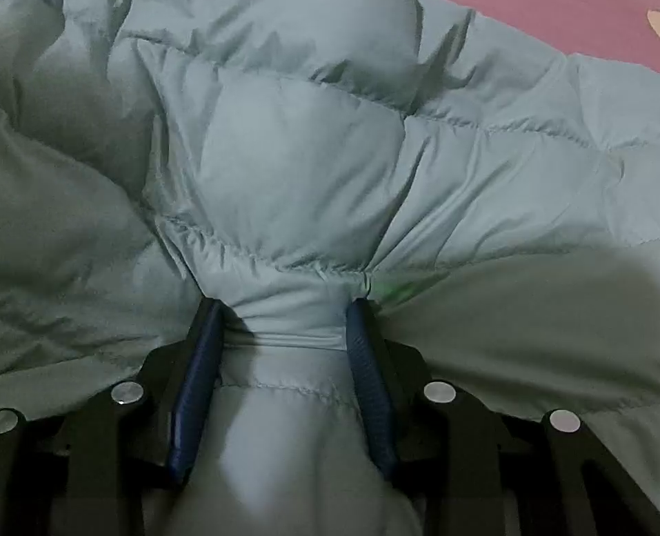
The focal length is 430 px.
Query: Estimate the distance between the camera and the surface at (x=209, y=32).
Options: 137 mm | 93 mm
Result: 137 mm
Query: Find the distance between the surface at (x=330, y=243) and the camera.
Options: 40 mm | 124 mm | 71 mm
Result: 124 mm
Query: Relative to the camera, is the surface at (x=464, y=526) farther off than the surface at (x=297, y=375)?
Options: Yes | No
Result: No
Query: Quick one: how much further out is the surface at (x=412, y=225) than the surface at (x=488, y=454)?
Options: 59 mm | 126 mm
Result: 59 mm
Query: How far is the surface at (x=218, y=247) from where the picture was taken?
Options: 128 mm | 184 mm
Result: 128 mm
